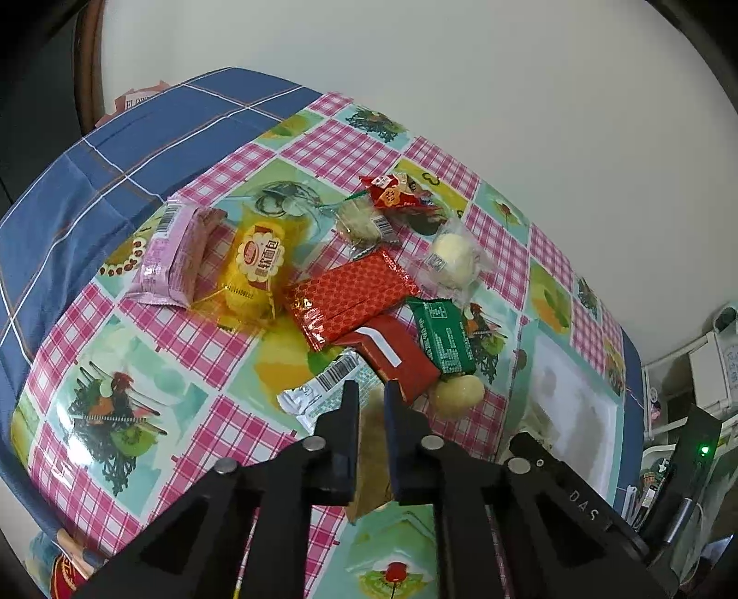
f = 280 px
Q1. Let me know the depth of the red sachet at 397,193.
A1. 26.4 cm

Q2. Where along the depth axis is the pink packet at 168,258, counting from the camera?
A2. 16.9 cm

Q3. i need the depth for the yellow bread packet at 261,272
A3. 18.8 cm

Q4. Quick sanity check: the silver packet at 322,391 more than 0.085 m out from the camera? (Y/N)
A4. Y

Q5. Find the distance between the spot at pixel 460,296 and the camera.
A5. 30.4 cm

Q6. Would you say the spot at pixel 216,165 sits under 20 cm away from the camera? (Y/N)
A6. N

